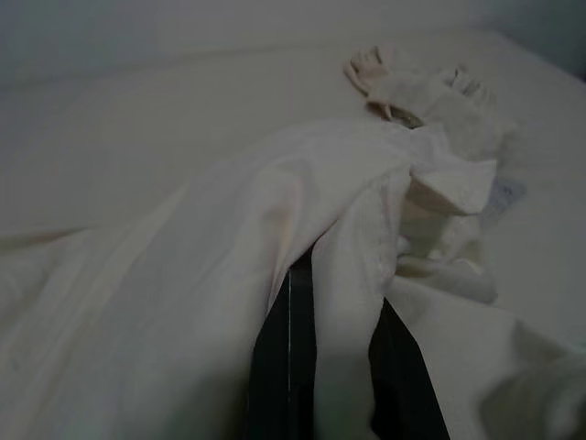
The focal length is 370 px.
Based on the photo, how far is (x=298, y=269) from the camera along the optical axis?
0.274ft

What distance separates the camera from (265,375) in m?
0.064

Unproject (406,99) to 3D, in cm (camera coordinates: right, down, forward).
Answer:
(20.0, -20.7, 66.0)

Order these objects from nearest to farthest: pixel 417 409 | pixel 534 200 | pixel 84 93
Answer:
1. pixel 417 409
2. pixel 534 200
3. pixel 84 93

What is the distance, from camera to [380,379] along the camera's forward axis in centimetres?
6.4

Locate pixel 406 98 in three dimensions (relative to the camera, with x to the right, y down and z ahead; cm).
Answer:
(20.1, -20.9, 65.9)

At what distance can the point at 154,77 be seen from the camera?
2.870 feet

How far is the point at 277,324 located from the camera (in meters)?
0.071

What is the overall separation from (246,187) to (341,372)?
81mm

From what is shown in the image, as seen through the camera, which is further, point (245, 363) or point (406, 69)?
point (406, 69)

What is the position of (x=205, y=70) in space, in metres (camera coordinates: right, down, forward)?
(-0.209, -0.347, 0.881)

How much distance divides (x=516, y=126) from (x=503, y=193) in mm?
120

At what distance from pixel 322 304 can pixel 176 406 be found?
1.42 inches

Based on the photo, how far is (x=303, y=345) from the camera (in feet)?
0.222

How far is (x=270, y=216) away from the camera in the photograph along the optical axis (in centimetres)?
11.0

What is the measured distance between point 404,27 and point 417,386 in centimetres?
106.7

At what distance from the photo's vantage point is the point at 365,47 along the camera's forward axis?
92.7 cm

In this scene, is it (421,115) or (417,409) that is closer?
(417,409)

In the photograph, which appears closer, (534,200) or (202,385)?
(202,385)

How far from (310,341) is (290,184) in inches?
2.48

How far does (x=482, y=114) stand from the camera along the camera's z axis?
1.955 feet

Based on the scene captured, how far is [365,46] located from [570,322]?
76.1cm

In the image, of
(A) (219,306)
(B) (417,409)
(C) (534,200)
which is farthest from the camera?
(C) (534,200)
